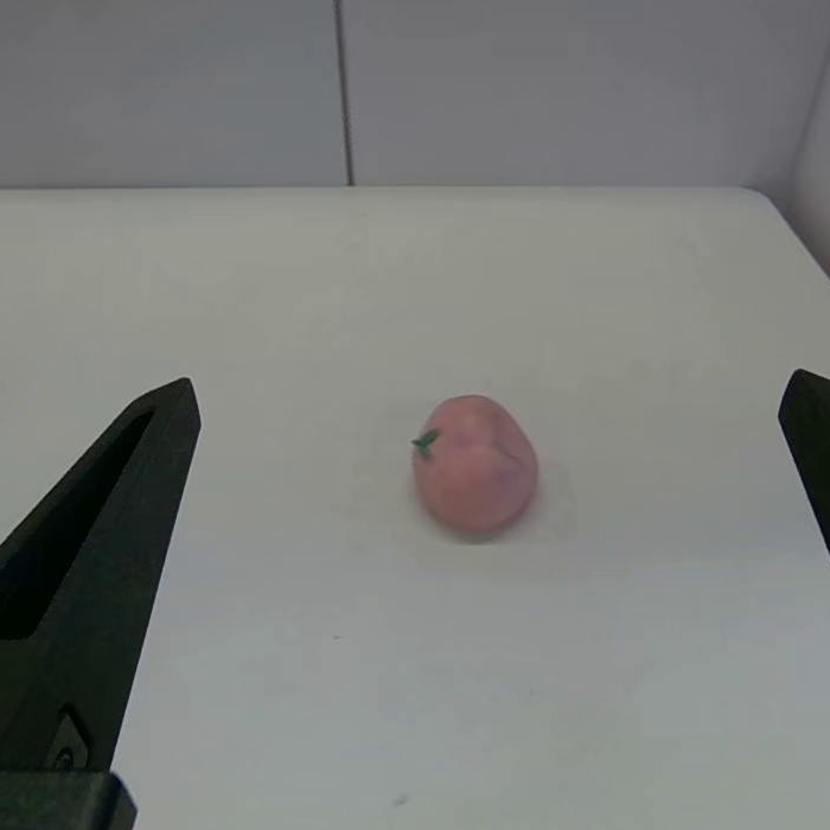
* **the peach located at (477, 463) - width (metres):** 0.08
